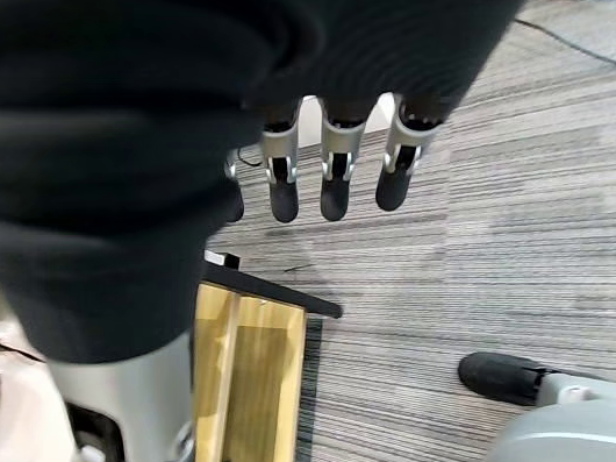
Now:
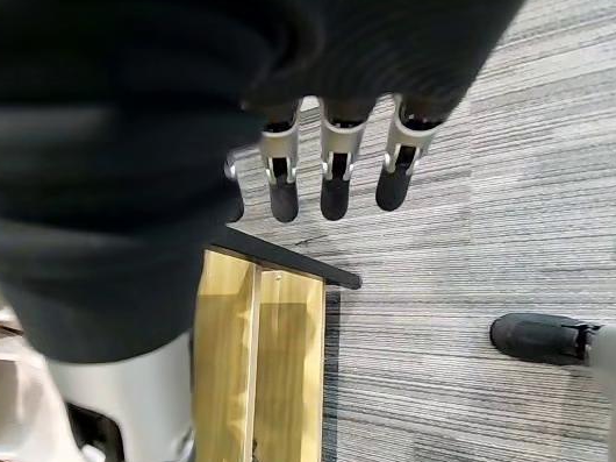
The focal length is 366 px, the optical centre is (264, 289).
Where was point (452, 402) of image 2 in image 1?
[421, 434]
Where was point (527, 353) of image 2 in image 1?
[490, 391]
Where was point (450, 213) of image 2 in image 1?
[427, 253]
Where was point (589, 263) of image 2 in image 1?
[552, 309]
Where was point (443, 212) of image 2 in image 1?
[420, 251]
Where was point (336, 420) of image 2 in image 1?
[311, 445]
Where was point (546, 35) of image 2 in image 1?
[521, 94]
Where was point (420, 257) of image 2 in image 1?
[397, 292]
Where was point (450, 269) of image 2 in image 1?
[424, 306]
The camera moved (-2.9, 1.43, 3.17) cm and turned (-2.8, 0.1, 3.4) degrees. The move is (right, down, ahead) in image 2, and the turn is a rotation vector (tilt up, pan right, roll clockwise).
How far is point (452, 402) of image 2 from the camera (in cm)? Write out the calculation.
Match in image 1: (421, 434)
Lens distortion: small
Corrected for the turn = (421, 434) rotated by (2.8, -0.1, -3.4) degrees = (425, 404)
Parallax in x = 425 - 452 = -27 px
Pixels from centre = 425 - 264 = 161 px
Depth = (focal length × move right - pixels from centre × move ahead) / parallax = (366 × (-2.9) - 161 × 3.17) / (-27) = (-1061.4 - 510.37) / (-27) = -1571.77 / (-27) = 58.2 cm
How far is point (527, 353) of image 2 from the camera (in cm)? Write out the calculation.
Match in image 1: (490, 391)
Lens distortion: small
Corrected for the turn = (490, 391) rotated by (2.8, -0.1, -3.4) degrees = (492, 359)
Parallax in x = 492 - 527 = -35 px
Pixels from centre = 492 - 264 = 228 px
Depth = (focal length × move right - pixels from centre × move ahead) / parallax = (366 × (-2.9) - 228 × 3.17) / (-35) = (-1061.4 - 722.76) / (-35) = -1784.16 / (-35) = 51.0 cm
